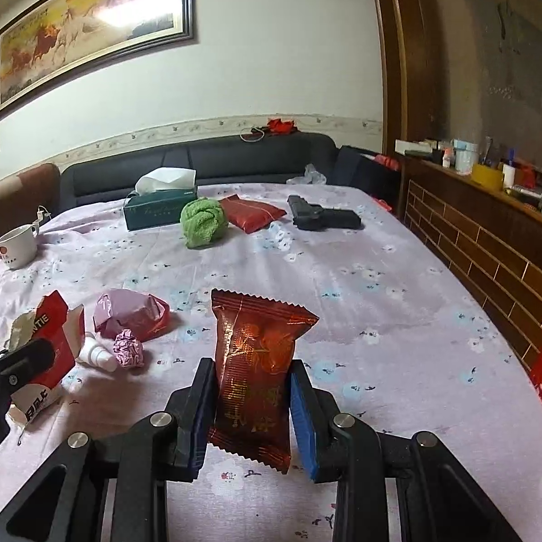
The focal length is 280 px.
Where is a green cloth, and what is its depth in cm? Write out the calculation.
Location: (204, 223)
Endpoints: (183, 229), (224, 212)
Apparent size = √((224 - 183)² + (229 - 212)²) = 44 px
Actual size ≈ 6.5 cm
Depth = focal length · actual size / apparent size = 280 · 6.5 / 44 = 41.4 cm
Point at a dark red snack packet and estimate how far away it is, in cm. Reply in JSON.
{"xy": [257, 332], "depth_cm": 11.4}
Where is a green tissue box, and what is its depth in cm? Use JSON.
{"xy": [156, 209], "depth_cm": 47.5}
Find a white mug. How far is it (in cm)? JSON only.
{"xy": [17, 245], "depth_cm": 38.8}
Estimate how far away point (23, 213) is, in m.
1.309
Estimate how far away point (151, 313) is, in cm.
24.2
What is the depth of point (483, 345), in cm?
19.6
